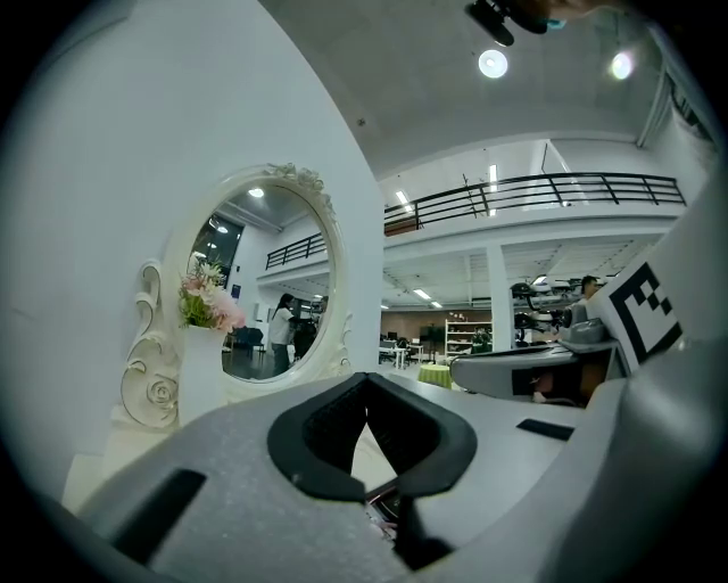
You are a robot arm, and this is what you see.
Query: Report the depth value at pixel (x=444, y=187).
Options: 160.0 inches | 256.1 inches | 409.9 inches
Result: 160.0 inches
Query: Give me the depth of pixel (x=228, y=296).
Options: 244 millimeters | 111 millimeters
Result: 244 millimeters
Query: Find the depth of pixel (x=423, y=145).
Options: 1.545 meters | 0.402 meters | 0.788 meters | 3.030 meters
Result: 3.030 meters
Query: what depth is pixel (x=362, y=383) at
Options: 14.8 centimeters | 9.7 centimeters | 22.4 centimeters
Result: 9.7 centimeters
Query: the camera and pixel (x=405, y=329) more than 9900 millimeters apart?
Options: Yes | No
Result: No
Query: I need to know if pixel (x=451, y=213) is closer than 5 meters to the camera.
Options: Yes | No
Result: Yes
